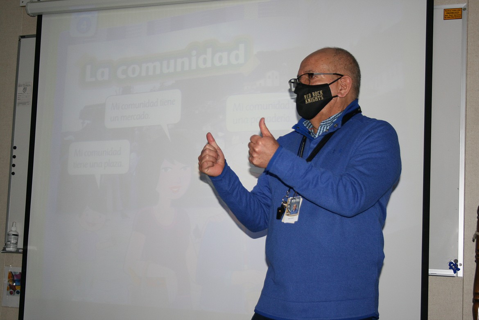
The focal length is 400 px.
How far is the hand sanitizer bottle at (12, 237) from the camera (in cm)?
294.3
